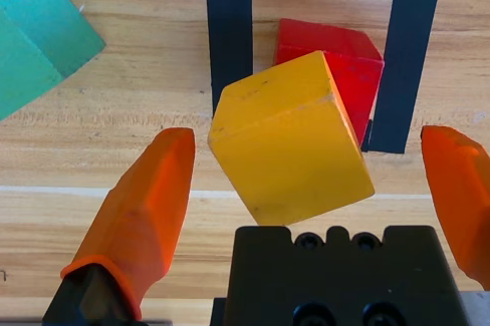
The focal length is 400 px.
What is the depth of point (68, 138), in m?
0.203
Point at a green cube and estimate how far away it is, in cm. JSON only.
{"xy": [33, 39], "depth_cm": 13.9}
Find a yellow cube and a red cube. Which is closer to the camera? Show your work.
Yellow cube: at (283, 140), depth ≈ 11.3 cm
Red cube: at (354, 60), depth ≈ 14.5 cm
Comparison: 11.3 < 14.5
Closer to the camera: yellow cube
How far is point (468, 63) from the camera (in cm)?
18.9
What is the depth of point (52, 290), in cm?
25.5
